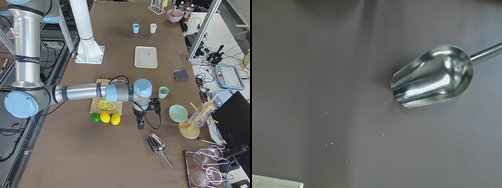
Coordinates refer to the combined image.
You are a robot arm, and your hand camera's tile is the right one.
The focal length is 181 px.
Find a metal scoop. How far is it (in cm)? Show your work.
Pixel: (431, 76)
Endpoints: (436, 47), (460, 94)
Size in the image = √((460 − 436)² + (94 − 47)²) = 53 px
Physical size ≈ 10.0 cm
Distance from the camera = focal length × physical size ÷ size in the image = 181 × 10.0 ÷ 53 = 34.2 cm
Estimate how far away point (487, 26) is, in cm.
37.0
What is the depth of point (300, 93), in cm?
35.4
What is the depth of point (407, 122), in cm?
36.4
